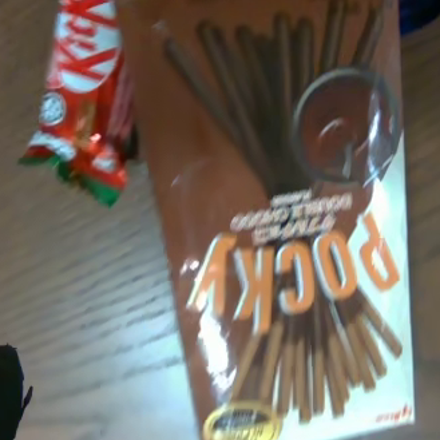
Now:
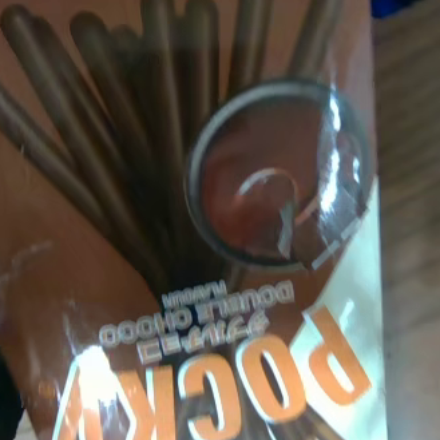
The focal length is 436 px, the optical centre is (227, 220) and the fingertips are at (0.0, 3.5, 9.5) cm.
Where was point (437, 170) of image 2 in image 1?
out of view
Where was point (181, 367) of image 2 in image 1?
[279, 250]
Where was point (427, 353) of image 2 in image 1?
[438, 280]
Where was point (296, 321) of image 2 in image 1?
[352, 223]
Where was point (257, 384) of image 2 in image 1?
[326, 267]
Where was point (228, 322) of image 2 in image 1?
[310, 220]
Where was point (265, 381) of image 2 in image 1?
[331, 266]
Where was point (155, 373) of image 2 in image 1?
[263, 253]
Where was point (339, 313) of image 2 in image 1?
[379, 219]
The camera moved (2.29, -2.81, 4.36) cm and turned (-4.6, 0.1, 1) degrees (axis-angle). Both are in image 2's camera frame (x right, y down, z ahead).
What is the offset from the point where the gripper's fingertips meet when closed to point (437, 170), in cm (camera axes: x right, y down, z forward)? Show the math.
Match in image 1: out of view, so can't triangulate
Depth ≈ 9.9 cm
Right of the camera = (x - centre x) × depth / focal length = (437 - 227) × 9.9 / 436 = 4.8 cm
Down from the camera = (y - centre y) × depth / focal length = (170 - 220) × 9.9 / 436 = -1.1 cm
Offset = (right, down, depth) - fingertips = (4.8, -1.1, 9.9) - (0.0, 3.5, 9.5) = (4.8, -4.6, 0.4) cm
Between the fingers? no
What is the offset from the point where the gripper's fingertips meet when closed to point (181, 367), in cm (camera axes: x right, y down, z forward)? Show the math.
Match in image 1: (279, 250)
Lens distortion: small
Corrected for the turn = (279, 250) rotated by (4.6, -0.1, -1) degrees = (278, 214)
Parallax in y = 214 - 367 = -153 px
Pixels from centre = 214 - 220 = -6 px
Depth = (focal length × move down - pixels from centre × move ahead) / parallax = (436 × (-2.81) - (-6) × 4.36) / (-153) = (-1225.16 - (-26.16)) / (-153) = -1199 / (-153) = 7.8 cm
Right of the camera = (x - centre x) × depth / focal length = (181 - 227) × 7.8 / 436 = -0.8 cm
Down from the camera = (y - centre y) × depth / focal length = (367 - 220) × 7.8 / 436 = 2.6 cm
Offset = (right, down, depth) - fingertips = (-0.8, 2.6, 7.8) - (0.0, 3.5, 9.5) = (-0.8, -0.9, -1.7) cm
Between the fingers? maybe
